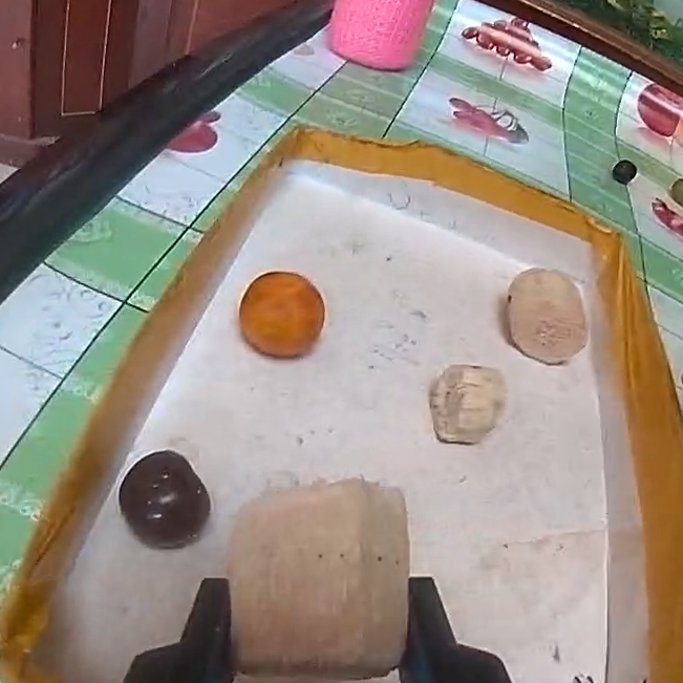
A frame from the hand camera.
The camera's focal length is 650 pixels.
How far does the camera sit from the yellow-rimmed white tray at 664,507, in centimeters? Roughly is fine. approximately 21 cm
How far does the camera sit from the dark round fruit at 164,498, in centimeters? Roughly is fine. approximately 18 cm
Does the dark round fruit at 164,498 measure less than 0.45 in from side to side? no
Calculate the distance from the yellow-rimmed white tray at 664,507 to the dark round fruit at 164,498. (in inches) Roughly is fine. approximately 7 in
